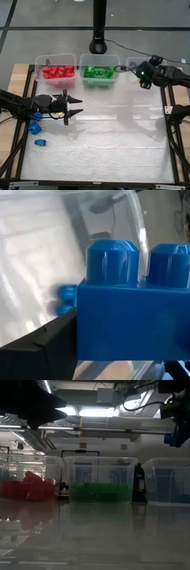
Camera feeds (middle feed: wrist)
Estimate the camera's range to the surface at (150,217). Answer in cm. Approximately 191.5 cm.
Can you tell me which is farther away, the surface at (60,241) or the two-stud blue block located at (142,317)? That's the surface at (60,241).
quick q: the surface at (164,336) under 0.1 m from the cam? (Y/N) Y
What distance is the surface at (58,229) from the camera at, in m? It's about 0.320 m away.
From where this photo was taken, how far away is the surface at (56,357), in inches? Around 2.7 in.
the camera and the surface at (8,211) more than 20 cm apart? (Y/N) Y
